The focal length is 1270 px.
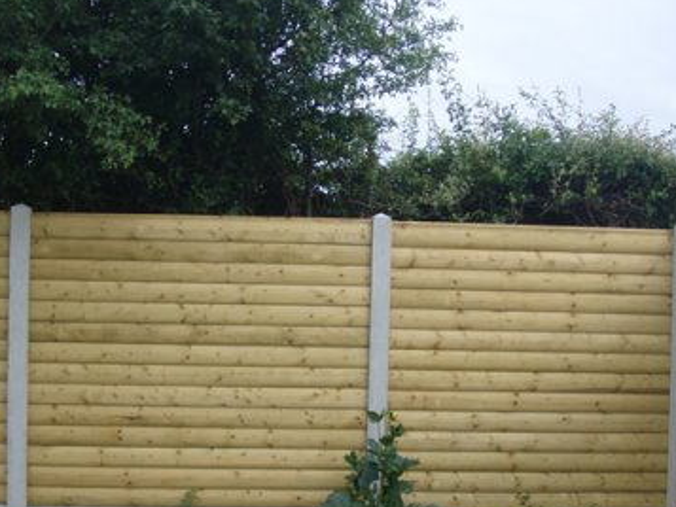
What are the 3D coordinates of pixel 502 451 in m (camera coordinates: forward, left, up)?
(8.02, -1.04, -1.25)

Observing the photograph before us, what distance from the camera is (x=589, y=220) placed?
10.5m

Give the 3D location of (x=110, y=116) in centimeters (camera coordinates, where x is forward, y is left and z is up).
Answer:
(785, 140, 85)

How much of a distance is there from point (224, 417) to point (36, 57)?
248cm

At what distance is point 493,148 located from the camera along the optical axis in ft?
33.9

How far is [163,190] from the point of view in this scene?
899cm

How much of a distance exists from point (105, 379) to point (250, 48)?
231cm

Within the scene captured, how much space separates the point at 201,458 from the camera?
308 inches

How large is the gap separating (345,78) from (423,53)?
83cm

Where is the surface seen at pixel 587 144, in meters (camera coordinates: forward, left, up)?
(10.30, -1.99, 0.86)

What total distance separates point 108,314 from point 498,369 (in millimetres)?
2464

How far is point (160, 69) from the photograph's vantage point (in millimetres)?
8438

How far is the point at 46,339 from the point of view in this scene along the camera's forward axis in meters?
7.78

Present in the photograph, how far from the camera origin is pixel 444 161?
34.2ft

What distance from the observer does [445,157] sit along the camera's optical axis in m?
10.4

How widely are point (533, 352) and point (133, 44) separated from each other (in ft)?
10.6

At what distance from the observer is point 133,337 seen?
25.6 feet

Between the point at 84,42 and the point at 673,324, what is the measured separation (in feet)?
13.7
